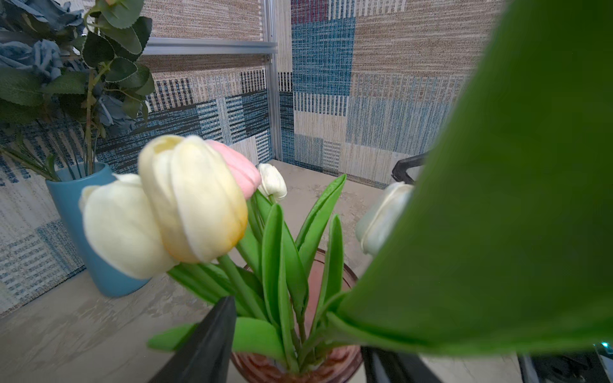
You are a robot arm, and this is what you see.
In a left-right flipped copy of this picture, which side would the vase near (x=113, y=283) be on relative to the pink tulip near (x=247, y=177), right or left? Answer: right
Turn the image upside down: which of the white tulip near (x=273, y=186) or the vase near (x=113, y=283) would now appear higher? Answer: the vase
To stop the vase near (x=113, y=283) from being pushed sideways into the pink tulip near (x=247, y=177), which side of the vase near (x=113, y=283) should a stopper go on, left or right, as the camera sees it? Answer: right
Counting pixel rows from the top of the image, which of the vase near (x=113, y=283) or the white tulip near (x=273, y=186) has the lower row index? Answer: the white tulip
